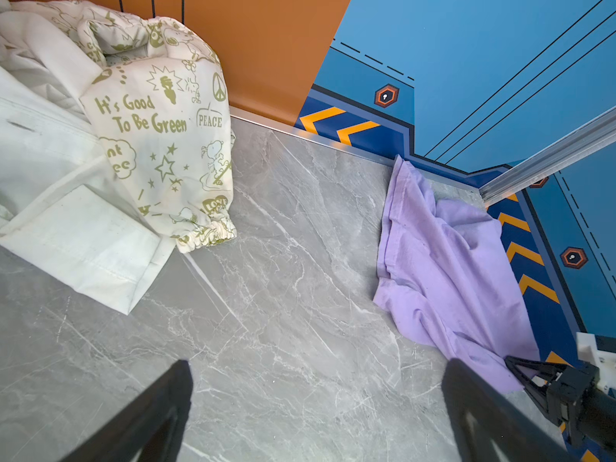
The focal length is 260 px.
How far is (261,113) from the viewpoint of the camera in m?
0.499

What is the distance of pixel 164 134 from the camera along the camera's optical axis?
271 millimetres

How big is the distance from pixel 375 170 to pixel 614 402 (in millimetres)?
463

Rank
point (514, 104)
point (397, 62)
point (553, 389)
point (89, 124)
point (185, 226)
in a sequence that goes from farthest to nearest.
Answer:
point (514, 104) → point (397, 62) → point (553, 389) → point (185, 226) → point (89, 124)

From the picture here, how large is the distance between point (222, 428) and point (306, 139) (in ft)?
1.410

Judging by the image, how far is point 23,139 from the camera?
21.4 cm

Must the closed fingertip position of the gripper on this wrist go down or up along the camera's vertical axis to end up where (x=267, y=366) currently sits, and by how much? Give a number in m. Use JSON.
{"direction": "down", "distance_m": 0.107}

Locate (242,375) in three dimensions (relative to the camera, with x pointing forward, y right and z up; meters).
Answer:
(0.311, -0.076, -0.158)

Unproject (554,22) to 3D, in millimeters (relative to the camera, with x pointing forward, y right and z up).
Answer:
(358, 365, 289)

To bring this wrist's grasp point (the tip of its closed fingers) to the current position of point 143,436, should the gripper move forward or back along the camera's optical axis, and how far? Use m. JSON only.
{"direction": "back", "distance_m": 0.027}

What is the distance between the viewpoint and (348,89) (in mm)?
455

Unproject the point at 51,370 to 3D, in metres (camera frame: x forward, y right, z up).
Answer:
(0.255, -0.237, -0.121)

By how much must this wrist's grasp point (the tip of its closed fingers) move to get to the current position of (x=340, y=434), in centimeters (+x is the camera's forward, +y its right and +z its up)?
(23.2, 3.8, -18.9)

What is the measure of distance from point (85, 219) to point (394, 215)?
0.460 metres

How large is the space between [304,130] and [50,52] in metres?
0.371

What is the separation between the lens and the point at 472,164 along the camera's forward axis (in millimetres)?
635

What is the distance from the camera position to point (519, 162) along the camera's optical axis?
630 mm

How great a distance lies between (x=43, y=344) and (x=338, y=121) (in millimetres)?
508

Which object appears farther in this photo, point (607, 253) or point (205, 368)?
point (607, 253)

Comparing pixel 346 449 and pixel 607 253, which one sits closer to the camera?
pixel 346 449

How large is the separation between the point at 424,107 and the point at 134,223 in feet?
1.661

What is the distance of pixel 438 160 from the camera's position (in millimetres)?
622

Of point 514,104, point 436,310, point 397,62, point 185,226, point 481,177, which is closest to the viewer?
point 185,226

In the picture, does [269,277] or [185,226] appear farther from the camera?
[269,277]

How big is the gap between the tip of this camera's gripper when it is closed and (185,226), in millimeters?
253

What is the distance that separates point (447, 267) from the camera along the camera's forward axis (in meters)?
0.500

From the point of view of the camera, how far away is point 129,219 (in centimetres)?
28.1
